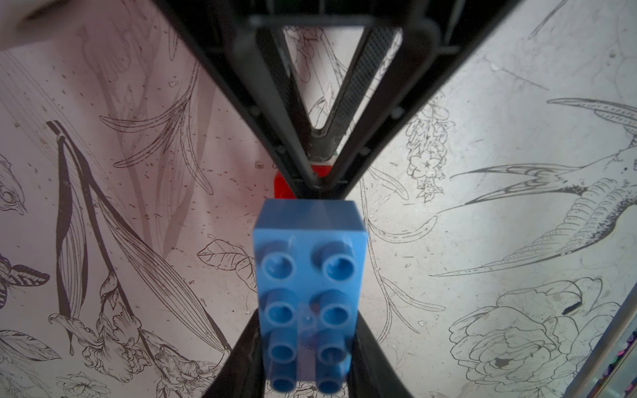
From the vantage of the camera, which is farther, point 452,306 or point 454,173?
point 452,306

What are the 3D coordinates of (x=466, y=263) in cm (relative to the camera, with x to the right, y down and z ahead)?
(12.5, 5.0, 17.6)

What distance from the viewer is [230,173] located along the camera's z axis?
6.17 inches

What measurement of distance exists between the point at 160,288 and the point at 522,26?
0.307 m

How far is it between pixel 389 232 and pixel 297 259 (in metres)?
0.125

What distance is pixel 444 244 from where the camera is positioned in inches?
6.71

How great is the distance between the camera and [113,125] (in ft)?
0.487

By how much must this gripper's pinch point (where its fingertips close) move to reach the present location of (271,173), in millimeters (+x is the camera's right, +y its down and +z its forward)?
(-26, -65, 61)

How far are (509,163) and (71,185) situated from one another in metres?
0.310

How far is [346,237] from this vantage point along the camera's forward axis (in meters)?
0.060

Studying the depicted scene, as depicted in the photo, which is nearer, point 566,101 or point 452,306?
point 566,101

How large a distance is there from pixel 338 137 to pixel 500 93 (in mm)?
105

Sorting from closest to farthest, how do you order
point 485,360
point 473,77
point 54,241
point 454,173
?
point 473,77 → point 454,173 → point 54,241 → point 485,360

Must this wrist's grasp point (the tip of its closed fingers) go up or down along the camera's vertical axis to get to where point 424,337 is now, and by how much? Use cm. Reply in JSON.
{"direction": "down", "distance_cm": 7.4}

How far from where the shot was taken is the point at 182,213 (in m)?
0.171

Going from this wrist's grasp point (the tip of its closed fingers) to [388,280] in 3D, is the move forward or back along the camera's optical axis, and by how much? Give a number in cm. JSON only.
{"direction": "forward", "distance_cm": 9.0}

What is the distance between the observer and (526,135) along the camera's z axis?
139mm

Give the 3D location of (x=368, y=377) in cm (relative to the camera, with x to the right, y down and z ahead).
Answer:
(1.7, 4.8, 6.2)

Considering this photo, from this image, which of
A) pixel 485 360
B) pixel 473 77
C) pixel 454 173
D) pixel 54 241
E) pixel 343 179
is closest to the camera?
pixel 343 179

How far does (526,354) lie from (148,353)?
14.84 inches

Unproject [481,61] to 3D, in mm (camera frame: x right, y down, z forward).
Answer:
(98, -71, 125)

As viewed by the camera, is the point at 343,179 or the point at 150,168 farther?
the point at 150,168

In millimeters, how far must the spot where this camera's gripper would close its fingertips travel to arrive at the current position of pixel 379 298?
120

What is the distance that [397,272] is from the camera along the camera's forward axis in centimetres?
18.2

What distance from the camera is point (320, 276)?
0.210ft

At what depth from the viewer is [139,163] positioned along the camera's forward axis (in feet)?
0.517

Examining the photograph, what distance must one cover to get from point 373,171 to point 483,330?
0.589ft
